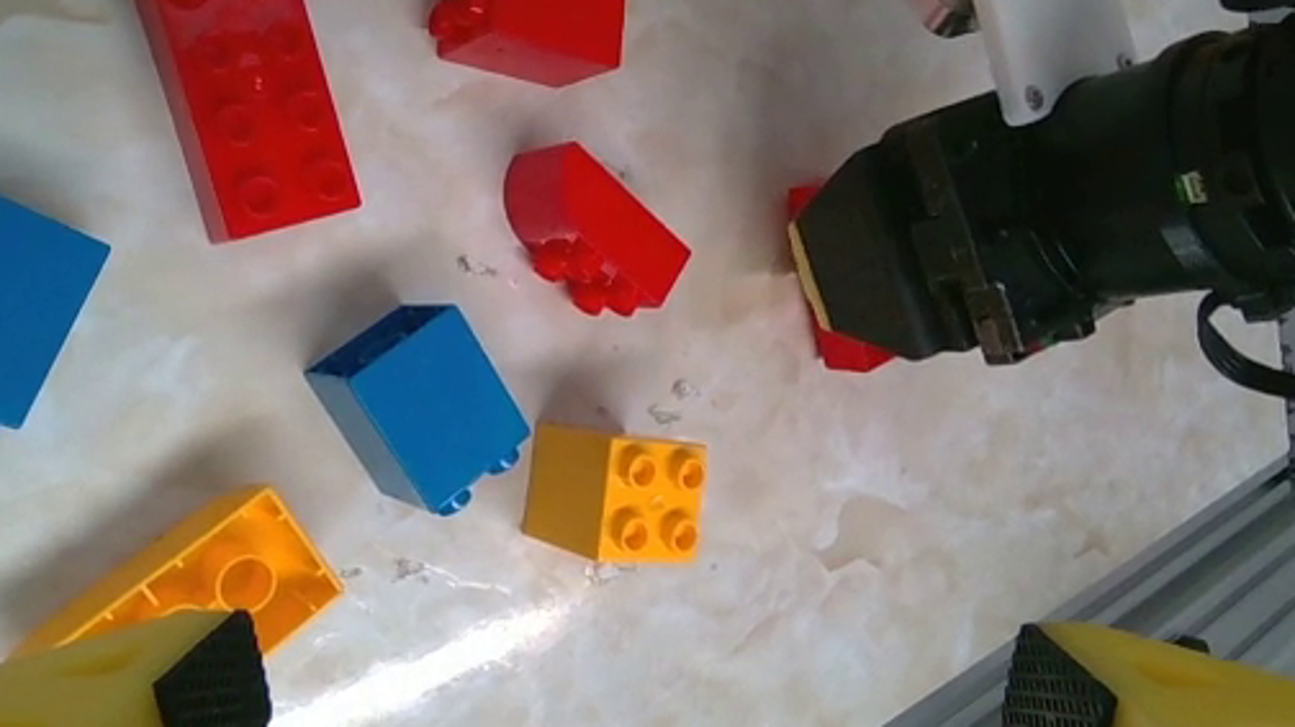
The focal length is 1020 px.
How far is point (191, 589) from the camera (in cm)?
21.4
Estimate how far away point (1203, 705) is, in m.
0.072
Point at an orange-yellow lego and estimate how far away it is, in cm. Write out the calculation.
Position in the image: (612, 497)
Edges: (530, 487), (700, 509)
Apparent size = √((700 - 530)² + (509 - 487)²) = 171 px
Physical size ≈ 4.7 cm
Depth = focal length · physical size / apparent size = 1020 · 4.7 / 171 = 28.0 cm
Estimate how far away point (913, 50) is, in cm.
38.3
